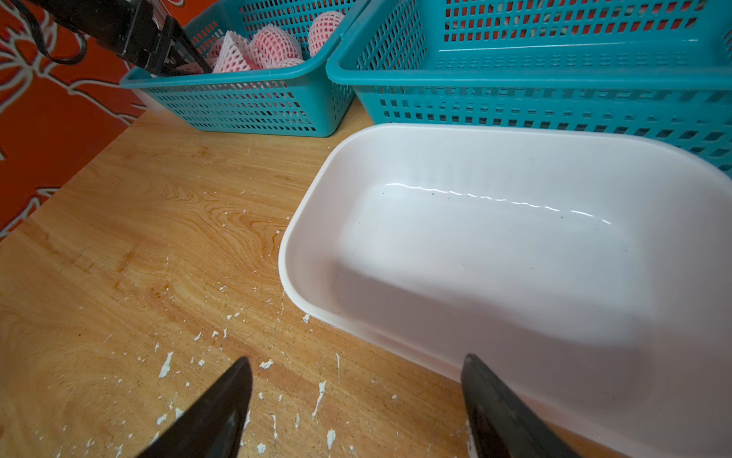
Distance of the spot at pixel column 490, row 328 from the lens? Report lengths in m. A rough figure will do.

0.18

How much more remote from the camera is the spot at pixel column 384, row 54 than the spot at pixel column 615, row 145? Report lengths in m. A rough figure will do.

0.12

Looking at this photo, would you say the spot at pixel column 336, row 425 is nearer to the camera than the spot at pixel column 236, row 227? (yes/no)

yes

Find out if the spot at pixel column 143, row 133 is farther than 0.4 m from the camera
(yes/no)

yes

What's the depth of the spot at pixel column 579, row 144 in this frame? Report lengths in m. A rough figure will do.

0.17

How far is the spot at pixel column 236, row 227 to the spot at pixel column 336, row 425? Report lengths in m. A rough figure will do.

0.22

